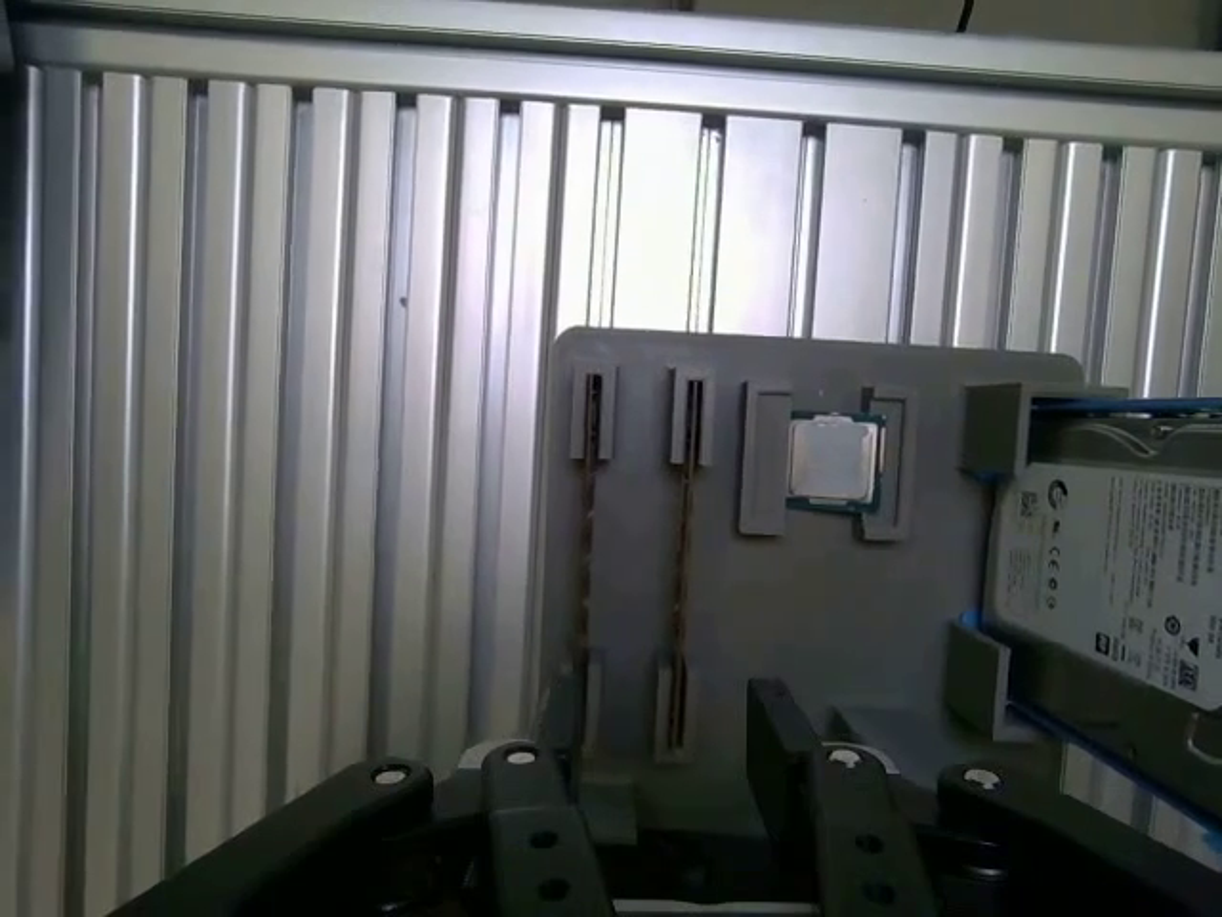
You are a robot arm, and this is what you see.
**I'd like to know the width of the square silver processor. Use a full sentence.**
The physical width of the square silver processor comes out to 1.3 inches.

